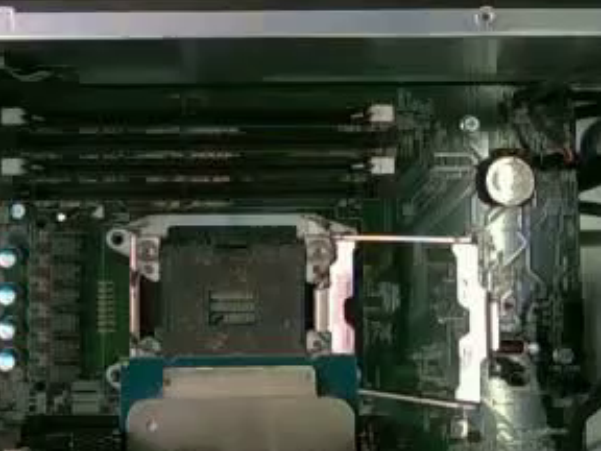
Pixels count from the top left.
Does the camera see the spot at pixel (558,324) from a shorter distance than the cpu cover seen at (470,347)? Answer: nope
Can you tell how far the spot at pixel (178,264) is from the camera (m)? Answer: 0.339 m
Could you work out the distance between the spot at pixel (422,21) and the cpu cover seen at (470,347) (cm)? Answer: 15.0 cm
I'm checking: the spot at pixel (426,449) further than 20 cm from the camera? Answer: yep
